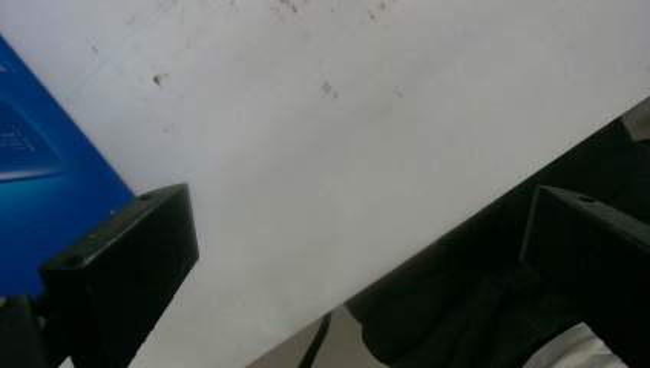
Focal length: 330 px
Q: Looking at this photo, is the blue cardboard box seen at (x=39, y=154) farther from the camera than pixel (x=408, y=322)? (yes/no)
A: No.
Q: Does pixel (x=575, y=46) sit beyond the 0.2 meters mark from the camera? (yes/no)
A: Yes.
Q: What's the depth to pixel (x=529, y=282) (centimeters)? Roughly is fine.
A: 38 centimeters.
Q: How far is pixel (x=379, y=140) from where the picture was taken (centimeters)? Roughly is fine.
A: 28 centimeters.
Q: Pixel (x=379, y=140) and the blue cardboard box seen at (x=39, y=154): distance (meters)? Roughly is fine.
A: 0.26 meters.
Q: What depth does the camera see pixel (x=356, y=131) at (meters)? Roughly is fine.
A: 0.28 meters.
